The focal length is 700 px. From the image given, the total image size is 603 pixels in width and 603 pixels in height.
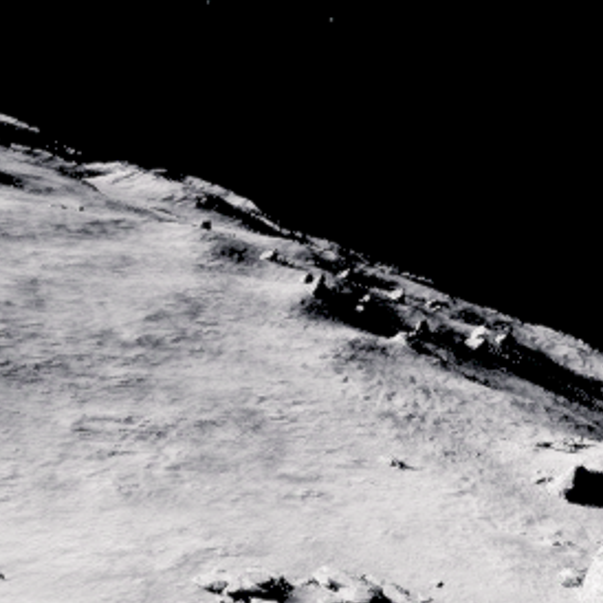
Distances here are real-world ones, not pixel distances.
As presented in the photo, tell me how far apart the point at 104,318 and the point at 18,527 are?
45041mm

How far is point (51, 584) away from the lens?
18125mm

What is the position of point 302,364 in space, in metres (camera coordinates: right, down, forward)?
(-0.24, 6.63, 68.68)

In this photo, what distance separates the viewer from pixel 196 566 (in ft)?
70.5

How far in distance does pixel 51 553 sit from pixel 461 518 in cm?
2168

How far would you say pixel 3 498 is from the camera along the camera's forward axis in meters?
24.7

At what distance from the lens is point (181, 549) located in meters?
23.0

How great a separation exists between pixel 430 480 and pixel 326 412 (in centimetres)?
1356

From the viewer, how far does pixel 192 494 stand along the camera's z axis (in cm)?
3037

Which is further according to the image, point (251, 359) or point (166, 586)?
point (251, 359)

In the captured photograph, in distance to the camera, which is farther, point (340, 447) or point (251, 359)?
point (251, 359)

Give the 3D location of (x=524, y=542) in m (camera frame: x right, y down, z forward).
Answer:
(9.85, 11.13, 32.40)

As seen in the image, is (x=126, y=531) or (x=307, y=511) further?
(x=307, y=511)

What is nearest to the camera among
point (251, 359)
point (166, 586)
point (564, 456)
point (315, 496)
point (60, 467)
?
point (166, 586)

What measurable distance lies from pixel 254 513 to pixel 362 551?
16.5 feet

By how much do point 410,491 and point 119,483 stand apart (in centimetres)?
1730

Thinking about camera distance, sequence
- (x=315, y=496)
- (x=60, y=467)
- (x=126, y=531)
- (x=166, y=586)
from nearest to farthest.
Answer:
(x=166, y=586) → (x=126, y=531) → (x=60, y=467) → (x=315, y=496)

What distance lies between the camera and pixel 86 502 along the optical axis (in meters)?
26.3

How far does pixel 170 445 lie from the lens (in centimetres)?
3855

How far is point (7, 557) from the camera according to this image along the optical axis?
63.7 feet

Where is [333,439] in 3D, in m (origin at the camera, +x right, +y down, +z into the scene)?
(1.99, 9.92, 48.89)

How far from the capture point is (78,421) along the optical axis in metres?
37.7

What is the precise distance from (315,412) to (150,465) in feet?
73.7
